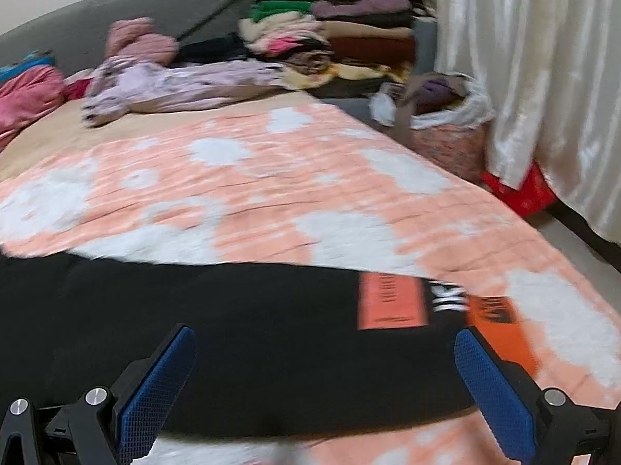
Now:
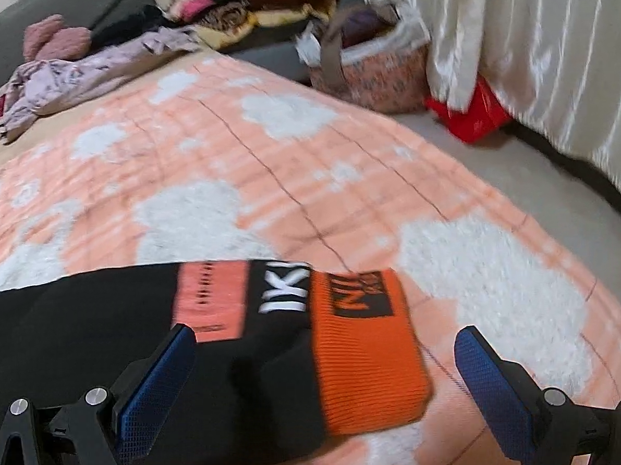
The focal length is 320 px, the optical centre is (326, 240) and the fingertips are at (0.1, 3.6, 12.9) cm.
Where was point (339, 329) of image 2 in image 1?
[485, 327]
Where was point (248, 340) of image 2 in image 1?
[429, 328]
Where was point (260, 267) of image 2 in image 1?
[427, 283]
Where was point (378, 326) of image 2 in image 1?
[506, 328]
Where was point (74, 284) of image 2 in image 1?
[244, 271]
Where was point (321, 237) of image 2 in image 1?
[457, 271]
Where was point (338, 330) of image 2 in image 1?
[485, 328]
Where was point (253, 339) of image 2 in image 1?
[434, 327]
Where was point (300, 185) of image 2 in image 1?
[439, 231]
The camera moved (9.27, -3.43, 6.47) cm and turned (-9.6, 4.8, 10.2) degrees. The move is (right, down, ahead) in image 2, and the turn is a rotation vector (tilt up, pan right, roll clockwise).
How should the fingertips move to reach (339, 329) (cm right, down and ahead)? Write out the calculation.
In image 1: (485, 327)
Lens distortion: too large to triangulate
Depth ~ 14.2 cm
Right of the camera ~ 0.6 cm
Down from the camera ~ 4.1 cm
Offset = (right, down, depth) - fingertips = (0.6, 4.1, 14.2) - (0.1, 3.6, 12.9) = (0.5, 0.5, 1.3) cm
Between the fingers? maybe
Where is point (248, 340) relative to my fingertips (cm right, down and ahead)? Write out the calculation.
In image 1: (429, 328)
Lens distortion: too large to triangulate
Depth ~ 13.9 cm
Right of the camera ~ -3.5 cm
Down from the camera ~ 4.6 cm
Offset = (right, down, depth) - fingertips = (-3.5, 4.6, 13.9) - (0.1, 3.6, 12.9) = (-3.6, 1.0, 1.0) cm
Between the fingers? maybe
